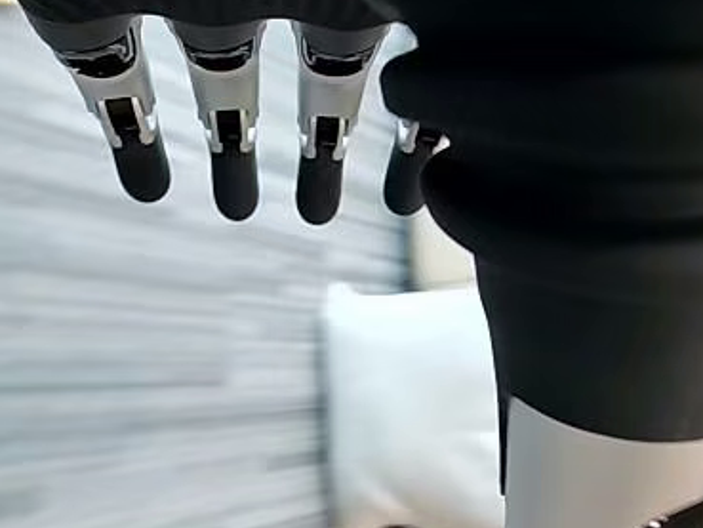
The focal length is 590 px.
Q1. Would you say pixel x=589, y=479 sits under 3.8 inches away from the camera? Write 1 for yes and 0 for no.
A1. 1

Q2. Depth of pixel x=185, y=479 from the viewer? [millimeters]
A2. 736 millimeters.

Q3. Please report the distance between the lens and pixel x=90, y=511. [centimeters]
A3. 62.2 centimeters.

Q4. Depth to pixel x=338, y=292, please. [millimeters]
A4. 1038 millimeters.

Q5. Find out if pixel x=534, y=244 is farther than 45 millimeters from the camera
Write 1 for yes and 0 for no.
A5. 1

